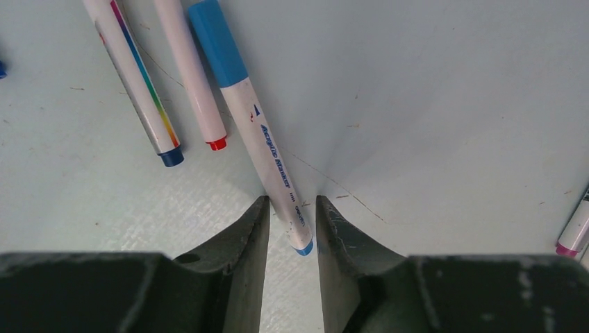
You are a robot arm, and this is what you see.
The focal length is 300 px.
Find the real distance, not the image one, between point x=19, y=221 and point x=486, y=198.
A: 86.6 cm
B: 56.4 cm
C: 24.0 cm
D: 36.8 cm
C
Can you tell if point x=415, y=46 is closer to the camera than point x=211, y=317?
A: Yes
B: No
B
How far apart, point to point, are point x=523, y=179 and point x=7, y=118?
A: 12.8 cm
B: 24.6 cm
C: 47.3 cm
B
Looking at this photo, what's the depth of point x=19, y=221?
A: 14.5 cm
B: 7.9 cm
A
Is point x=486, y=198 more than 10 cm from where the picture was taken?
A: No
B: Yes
B
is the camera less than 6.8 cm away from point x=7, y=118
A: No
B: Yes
A
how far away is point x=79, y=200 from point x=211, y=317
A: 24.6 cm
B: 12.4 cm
B
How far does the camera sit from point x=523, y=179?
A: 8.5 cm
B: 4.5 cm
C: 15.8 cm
C
